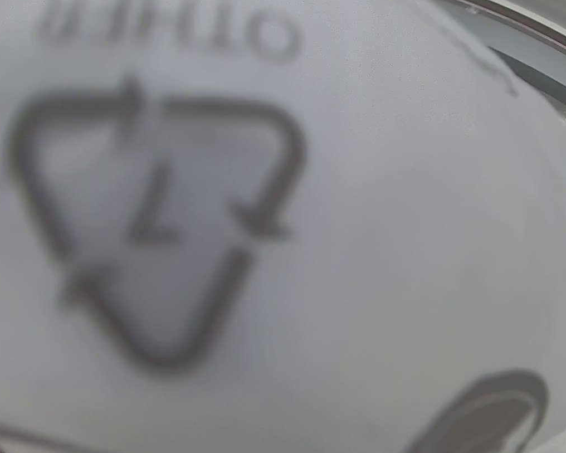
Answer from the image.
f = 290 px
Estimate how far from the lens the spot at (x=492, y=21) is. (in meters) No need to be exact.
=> The camera is 0.33 metres from the spot at (x=492, y=21).
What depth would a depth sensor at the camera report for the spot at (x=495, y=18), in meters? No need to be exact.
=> Maybe 0.33 metres.
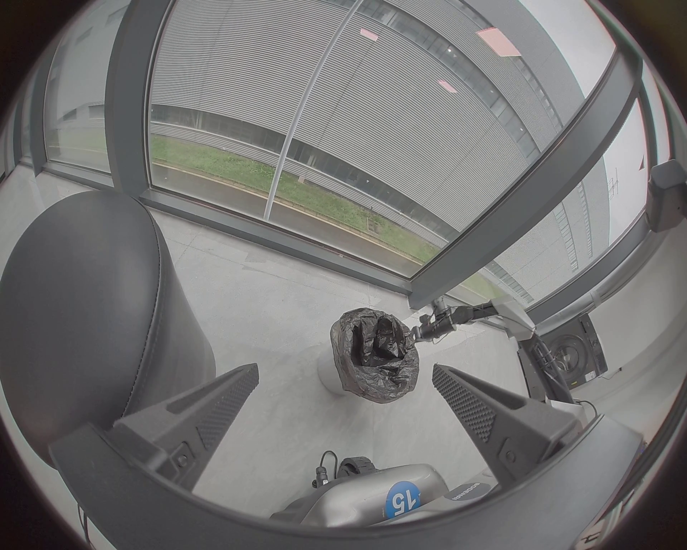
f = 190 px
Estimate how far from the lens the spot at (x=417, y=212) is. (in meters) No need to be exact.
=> The camera is 0.70 metres from the spot at (x=417, y=212).
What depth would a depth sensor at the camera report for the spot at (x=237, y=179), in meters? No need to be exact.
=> Maybe 0.59 metres.
